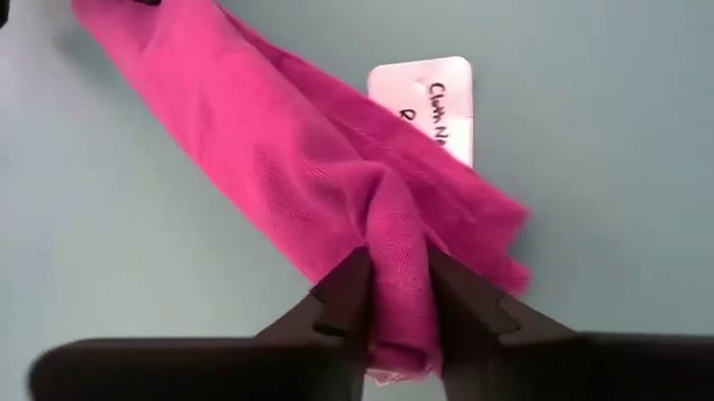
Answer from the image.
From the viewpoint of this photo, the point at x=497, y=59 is 158 mm away.
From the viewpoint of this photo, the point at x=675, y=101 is 134 mm away.
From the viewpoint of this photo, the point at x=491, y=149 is 155 mm away.
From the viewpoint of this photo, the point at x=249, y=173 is 130 mm away.
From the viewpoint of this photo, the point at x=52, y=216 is 242 mm away.
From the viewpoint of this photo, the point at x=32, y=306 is 240 mm away.
